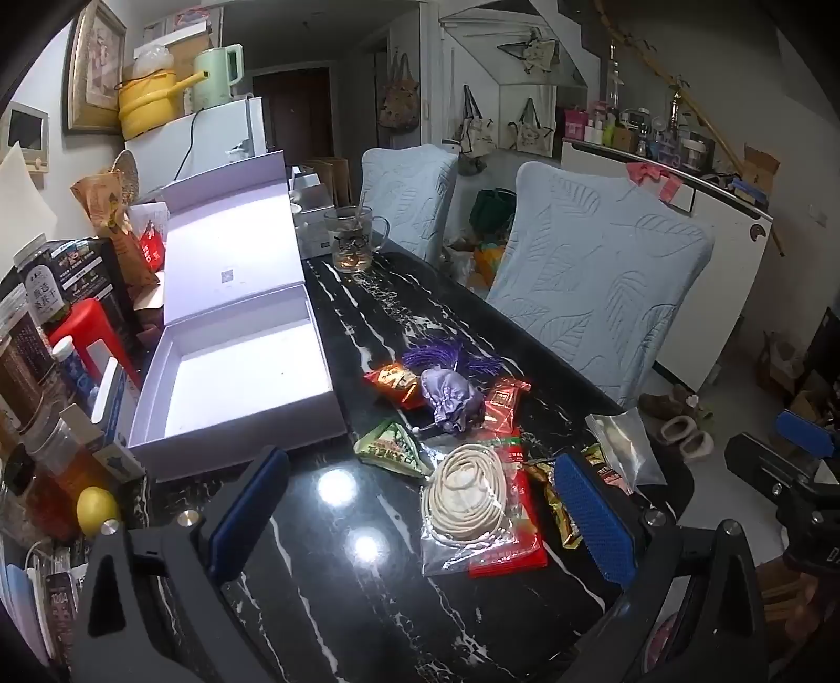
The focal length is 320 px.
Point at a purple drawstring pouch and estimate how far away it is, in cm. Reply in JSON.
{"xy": [453, 401], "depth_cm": 27.0}
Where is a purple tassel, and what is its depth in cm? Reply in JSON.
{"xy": [436, 359], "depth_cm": 36.8}
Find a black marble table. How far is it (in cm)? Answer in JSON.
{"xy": [326, 604], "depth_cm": 17.4}
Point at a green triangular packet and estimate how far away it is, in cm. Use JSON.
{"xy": [391, 448], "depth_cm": 25.8}
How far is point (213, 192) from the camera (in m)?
0.411
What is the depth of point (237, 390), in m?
0.336
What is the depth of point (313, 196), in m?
0.557
